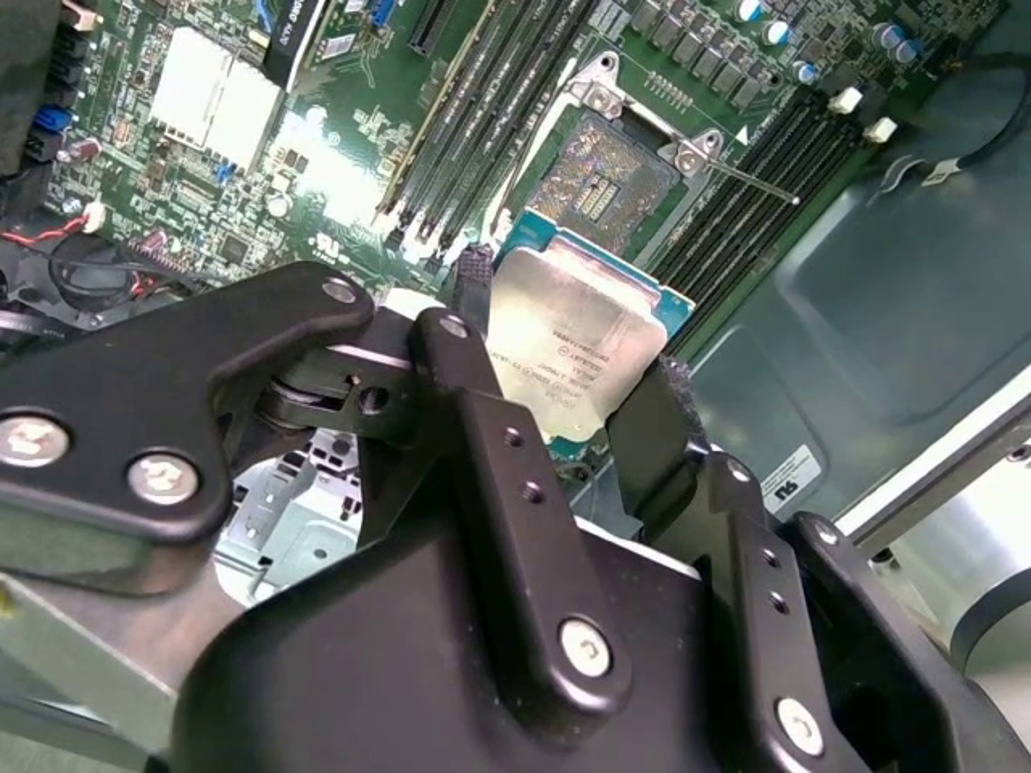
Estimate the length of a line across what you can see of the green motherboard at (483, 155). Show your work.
Physical span ≈ 34.1 cm
Edges: (99, 155), (873, 155)
Apparent span = 873 − 99 = 774 px
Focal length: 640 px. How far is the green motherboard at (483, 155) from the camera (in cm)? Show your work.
Distance = focal length × physical span / apparent span = 640 × 34.1 / 774 = 28.2 cm
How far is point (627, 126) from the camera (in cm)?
27.0
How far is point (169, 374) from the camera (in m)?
0.072
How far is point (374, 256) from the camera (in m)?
0.306
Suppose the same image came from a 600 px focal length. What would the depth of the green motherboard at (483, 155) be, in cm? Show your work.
Distance = focal length × physical span / apparent span = 600 × 34.1 / 774 = 26.4 cm
